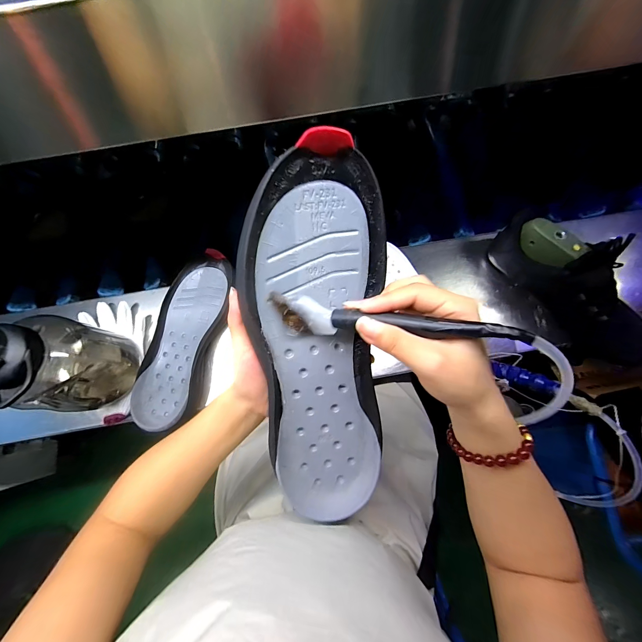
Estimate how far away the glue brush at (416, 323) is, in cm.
20.8
